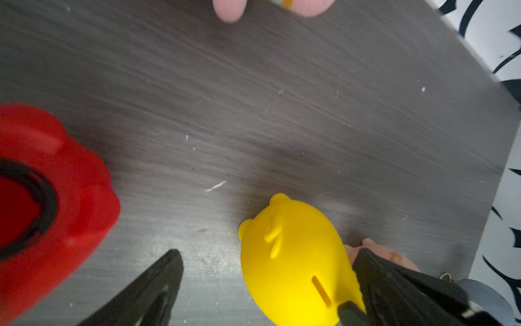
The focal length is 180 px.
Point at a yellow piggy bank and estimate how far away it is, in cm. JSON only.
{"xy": [299, 275], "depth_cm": 13.7}
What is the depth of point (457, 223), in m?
0.410
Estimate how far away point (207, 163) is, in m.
0.191
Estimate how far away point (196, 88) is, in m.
0.178
